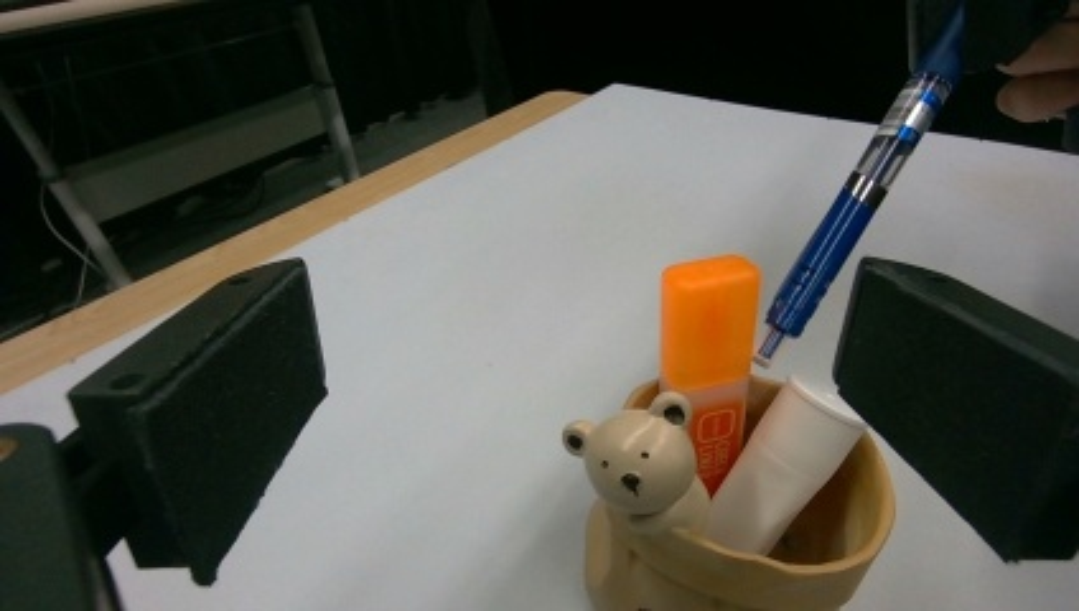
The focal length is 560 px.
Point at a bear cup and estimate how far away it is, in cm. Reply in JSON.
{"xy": [741, 576], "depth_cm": 13.7}
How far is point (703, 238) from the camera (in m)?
0.393
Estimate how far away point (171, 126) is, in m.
1.747
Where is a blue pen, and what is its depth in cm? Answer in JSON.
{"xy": [846, 230], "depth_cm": 15.7}
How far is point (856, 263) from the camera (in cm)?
36.5
